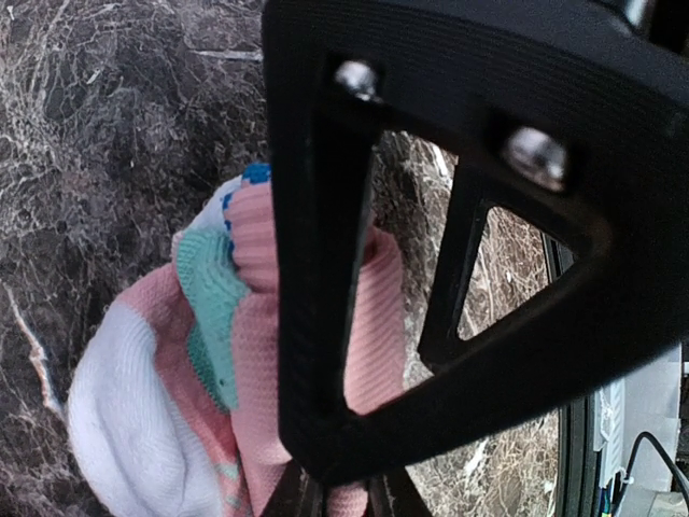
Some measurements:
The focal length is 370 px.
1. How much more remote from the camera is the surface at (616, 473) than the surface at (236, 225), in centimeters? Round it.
Estimated 17cm.
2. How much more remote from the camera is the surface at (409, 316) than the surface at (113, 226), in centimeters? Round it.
Estimated 5cm.
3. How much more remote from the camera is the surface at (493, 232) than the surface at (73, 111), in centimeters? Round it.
Estimated 8cm.
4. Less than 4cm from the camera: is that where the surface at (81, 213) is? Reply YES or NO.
NO
